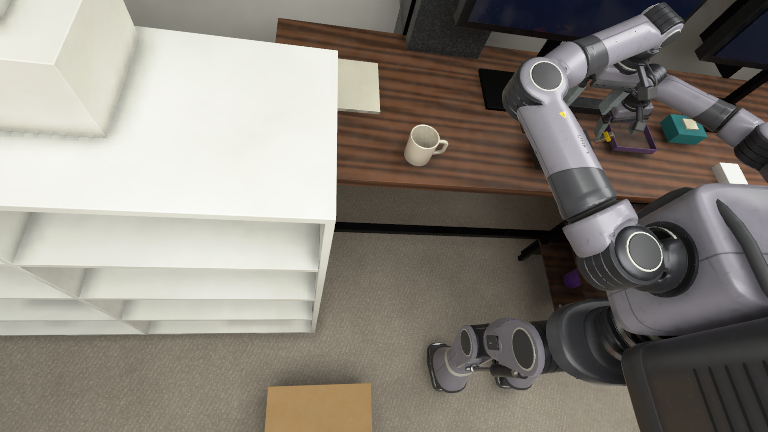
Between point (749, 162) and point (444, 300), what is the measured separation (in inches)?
46.70

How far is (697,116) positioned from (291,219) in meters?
0.967

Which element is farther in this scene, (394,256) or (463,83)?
(394,256)

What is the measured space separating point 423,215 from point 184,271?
116.7 cm

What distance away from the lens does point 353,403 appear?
1350 millimetres

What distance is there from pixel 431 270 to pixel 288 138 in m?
1.268

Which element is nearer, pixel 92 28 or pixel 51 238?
pixel 92 28

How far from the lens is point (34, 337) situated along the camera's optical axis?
56.96 inches

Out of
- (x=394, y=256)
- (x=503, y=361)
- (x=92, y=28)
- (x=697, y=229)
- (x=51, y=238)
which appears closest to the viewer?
(x=697, y=229)

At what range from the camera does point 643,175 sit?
4.446 ft

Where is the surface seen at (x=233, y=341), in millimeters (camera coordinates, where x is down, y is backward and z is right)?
(497, -1566, -596)

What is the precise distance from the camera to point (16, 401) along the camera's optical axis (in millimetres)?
1356

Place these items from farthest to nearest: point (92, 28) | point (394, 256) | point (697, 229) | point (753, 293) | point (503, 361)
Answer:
point (394, 256)
point (503, 361)
point (92, 28)
point (697, 229)
point (753, 293)

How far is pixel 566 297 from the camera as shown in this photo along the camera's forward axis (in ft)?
5.518

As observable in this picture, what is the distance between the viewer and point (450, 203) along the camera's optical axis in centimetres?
204.3

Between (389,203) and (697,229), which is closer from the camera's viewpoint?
(697,229)

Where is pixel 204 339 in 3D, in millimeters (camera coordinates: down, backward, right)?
(484, -1550, -704)

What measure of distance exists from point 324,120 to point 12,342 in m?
1.539

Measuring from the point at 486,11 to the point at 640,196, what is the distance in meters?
0.790

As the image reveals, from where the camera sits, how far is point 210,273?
3.670 ft

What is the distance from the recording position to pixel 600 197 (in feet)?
1.890

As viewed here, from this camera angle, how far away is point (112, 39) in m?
0.659

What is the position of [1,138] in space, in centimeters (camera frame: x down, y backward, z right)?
(-12.2, -62.2, -60.1)
